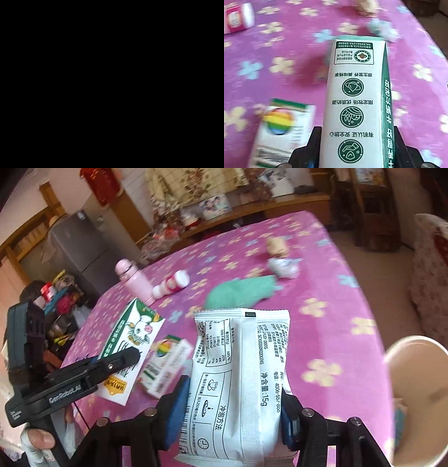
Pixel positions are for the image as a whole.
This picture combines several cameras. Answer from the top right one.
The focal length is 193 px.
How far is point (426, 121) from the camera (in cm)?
26.2
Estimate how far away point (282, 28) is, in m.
0.341
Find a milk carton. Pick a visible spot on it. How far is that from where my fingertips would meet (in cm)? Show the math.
Where the fingertips would meet: at (352, 132), depth ≈ 13.1 cm
Milk carton: at (359, 134), depth ≈ 8.8 cm
Ahead = object depth − fingertip depth = 8.8 − 13.1 = -4.3 cm
Right of the fingertips ≈ 0.3 cm
Down from the fingertips ≈ -1.0 cm
Distance = √(ahead² + right² + down²) = √((-4.3)² + 0.3² + (-1.0)²) = 4.4 cm
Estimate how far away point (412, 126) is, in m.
0.252
